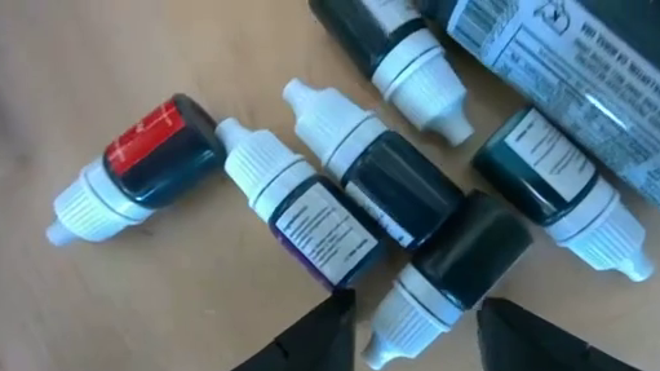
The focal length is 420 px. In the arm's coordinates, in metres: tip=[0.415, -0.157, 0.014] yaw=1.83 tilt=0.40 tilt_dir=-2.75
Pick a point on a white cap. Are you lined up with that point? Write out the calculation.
White cap: at (413, 314)
Where the gripper would land: (420, 309)
Gap right in the image ≈ -0.002 m
Gap up in the image ≈ 0.001 m
Image right, in the arm's axes = (cos(yaw), sin(yaw)) = (cos(1.83), sin(1.83)) = (-0.256, 0.967)
Image up, in the arm's axes = (-sin(yaw), cos(yaw)) = (-0.967, -0.256)
Move = gap right · image right + gap up · image up = -0.002 · (-0.256, 0.967) + 0.001 · (-0.967, -0.256) = (0.000, -0.002) m
Goal = tip + move = (0.415, -0.157) + (0.000, -0.002) = (0.415, -0.159) m
Length of the move = √(0.000² + (-0.002)²) = 0.002 m
Lined up (within 0.02 m)? 0.002 < 0.02, so yes
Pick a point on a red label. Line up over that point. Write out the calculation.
Red label: at (146, 136)
Where the gripper would land: (420, 309)
Gap right in the image ≈ -0.063 m
Gap up in the image ≈ 0.042 m
Image right, in the arm's axes = (cos(yaw), sin(yaw)) = (cos(1.83), sin(1.83)) = (-0.256, 0.967)
Image up, in the arm's axes = (-sin(yaw), cos(yaw)) = (-0.967, -0.256)
Move = gap right · image right + gap up · image up = -0.063 · (-0.256, 0.967) + 0.042 · (-0.967, -0.256) = (-0.024, -0.072) m
Goal = tip + move = (0.415, -0.157) + (-0.024, -0.072) = (0.391, -0.229) m
Length of the move = √((-0.024)² + (-0.072)²) = 0.076 m
Lined up before moving (within 0.02 m)? 0.076 ≥ 0.02, so no
